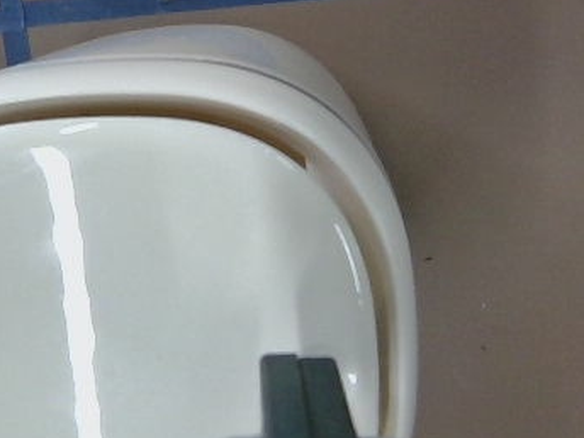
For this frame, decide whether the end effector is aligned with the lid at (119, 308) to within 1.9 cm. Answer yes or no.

no

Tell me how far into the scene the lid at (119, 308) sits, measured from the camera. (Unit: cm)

16.6 cm

